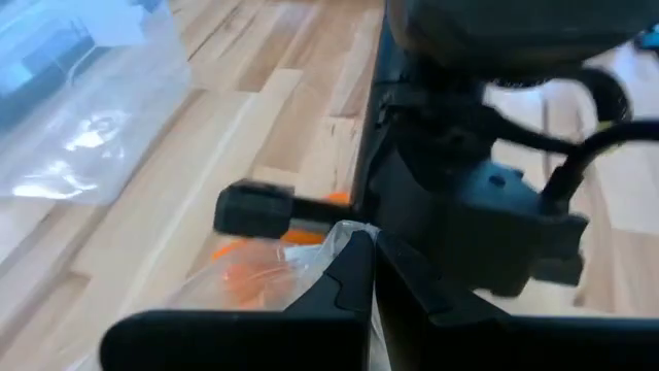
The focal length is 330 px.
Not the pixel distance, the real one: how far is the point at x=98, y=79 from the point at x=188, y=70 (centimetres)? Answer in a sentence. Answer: I get 12.3 cm.
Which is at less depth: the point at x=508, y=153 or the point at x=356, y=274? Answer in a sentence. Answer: That's the point at x=356, y=274.
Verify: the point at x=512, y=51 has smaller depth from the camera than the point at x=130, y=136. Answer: Yes
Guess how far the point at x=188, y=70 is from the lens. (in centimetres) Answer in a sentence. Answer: It's roughly 43.7 cm from the lens.
